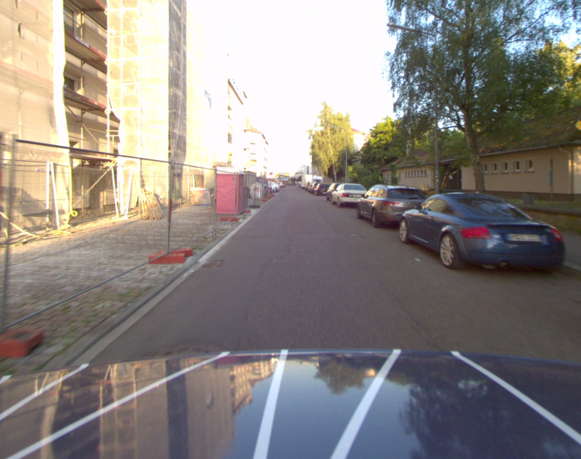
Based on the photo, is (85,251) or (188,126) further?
(188,126)

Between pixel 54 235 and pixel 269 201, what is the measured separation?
18367 mm

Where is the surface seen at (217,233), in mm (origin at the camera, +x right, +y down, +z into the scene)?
(-2457, 87, 11119)

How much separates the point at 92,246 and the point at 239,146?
4733cm

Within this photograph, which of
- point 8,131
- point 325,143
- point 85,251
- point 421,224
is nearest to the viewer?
point 421,224

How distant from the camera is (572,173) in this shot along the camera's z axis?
17720mm

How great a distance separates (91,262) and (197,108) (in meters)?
20.5

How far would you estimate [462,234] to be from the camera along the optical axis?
5645 millimetres

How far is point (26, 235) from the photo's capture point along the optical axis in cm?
873

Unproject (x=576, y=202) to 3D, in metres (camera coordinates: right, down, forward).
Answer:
(15.04, -1.46, 17.80)

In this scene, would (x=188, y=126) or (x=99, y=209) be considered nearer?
(x=99, y=209)

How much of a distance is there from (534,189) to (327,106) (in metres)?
44.7

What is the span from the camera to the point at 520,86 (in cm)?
1209

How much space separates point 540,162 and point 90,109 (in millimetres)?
24122

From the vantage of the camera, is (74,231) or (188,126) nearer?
(74,231)

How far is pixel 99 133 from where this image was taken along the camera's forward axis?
14495 mm

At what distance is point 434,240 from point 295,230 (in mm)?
5588

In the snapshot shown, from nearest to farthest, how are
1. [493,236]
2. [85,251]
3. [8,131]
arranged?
1. [493,236]
2. [85,251]
3. [8,131]

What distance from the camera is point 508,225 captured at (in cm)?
558

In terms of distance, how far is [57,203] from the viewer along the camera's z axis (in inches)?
392

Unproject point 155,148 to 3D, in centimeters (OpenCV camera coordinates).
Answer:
(-608, -364, 1442)

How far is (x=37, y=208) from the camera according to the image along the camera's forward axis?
1130 cm

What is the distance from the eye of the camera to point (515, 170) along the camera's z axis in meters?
22.4
